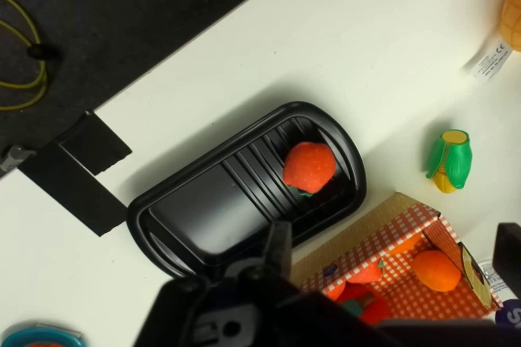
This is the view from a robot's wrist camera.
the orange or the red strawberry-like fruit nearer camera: red strawberry-like fruit
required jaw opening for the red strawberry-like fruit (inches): 2
